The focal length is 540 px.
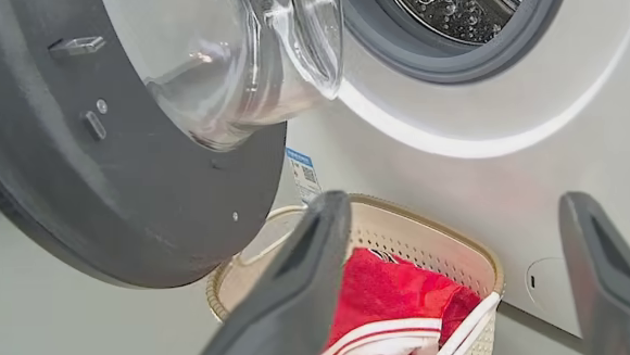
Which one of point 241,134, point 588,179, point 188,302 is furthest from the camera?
point 188,302

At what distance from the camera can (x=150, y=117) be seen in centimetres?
29.6

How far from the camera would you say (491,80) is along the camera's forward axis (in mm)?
466

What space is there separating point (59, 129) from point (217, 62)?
0.10 meters

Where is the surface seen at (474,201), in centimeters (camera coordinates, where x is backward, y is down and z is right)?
(-52.7, 2.3, 16.0)

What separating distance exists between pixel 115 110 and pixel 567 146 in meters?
0.33

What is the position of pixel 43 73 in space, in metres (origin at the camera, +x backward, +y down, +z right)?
(-0.246, -0.042, -0.107)

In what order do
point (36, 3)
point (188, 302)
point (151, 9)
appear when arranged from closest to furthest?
point (36, 3)
point (151, 9)
point (188, 302)

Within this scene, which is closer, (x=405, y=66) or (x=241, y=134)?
(x=241, y=134)

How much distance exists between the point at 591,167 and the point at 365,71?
0.26 m

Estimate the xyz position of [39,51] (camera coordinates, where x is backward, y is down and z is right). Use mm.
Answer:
(-245, -50, -108)

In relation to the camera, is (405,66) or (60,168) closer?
(60,168)

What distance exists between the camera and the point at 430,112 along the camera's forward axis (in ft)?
1.73

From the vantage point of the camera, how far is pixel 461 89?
19.41 inches

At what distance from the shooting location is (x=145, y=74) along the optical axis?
291 mm

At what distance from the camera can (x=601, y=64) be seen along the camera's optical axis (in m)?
0.38

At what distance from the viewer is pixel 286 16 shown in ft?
1.18

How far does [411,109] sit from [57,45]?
1.170 feet

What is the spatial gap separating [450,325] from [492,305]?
2.26 inches

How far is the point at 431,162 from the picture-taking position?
544 millimetres

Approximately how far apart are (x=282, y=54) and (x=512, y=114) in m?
0.22

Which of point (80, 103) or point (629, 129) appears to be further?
point (629, 129)

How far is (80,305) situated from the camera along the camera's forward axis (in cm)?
82.5
